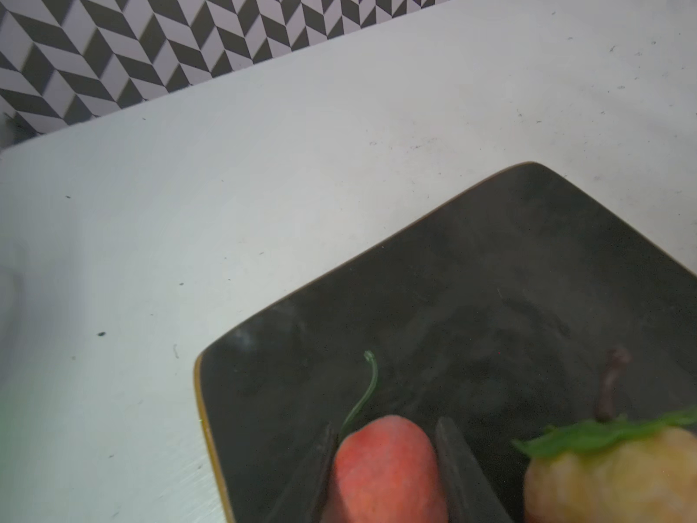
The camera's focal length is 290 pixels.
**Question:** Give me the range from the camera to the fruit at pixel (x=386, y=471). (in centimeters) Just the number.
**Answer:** 7.3

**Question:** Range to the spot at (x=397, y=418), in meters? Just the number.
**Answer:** 0.090

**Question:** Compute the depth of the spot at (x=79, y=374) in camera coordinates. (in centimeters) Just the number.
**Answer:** 14.7

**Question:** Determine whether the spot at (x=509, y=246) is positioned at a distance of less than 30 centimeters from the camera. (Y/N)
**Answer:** Y

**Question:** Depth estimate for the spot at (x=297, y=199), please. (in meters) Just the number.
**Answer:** 0.200

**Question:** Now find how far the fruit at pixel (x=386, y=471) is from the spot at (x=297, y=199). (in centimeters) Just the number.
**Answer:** 16.1

